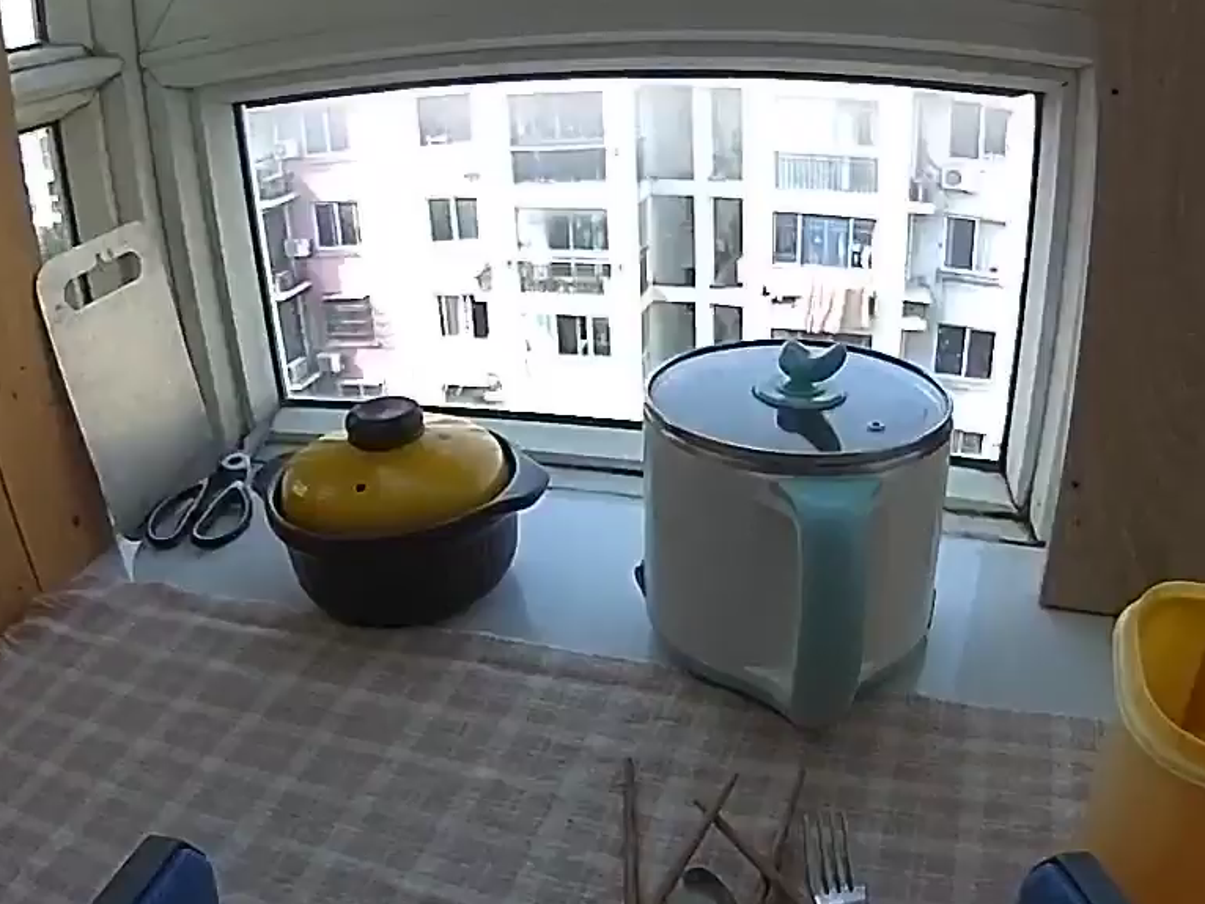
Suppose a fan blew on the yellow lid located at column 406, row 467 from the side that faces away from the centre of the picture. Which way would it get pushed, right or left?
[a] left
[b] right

b

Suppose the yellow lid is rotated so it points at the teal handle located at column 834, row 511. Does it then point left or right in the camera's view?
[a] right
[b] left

a

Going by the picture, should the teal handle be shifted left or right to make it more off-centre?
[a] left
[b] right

b

